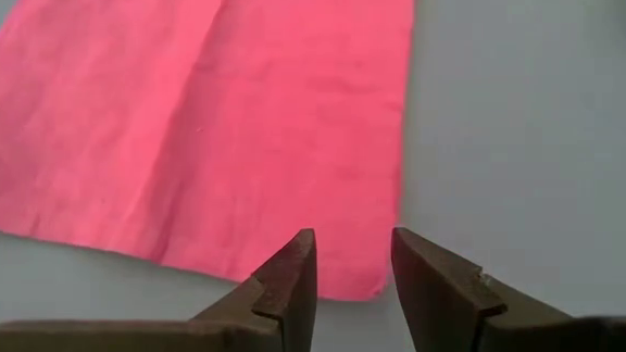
the spot at (451,30) to the spot at (422,259) depth separation (metres) = 0.134
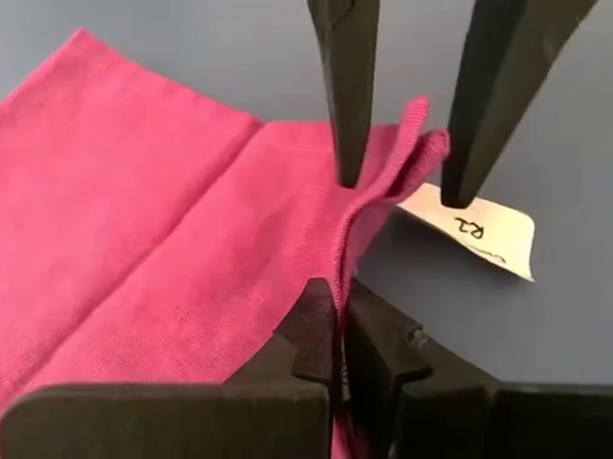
the spot at (217,58) to the spot at (608,129) depth separation (metres) = 0.059
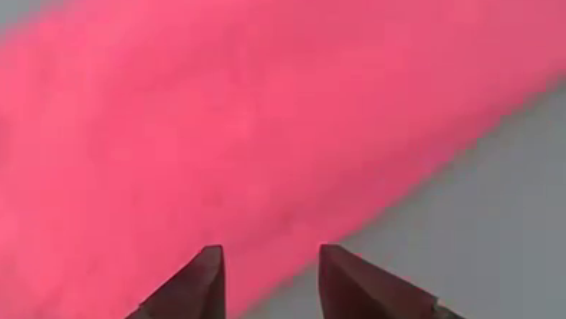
the spot at (325,132) to the spot at (219,282) depth separation (metres) = 0.092
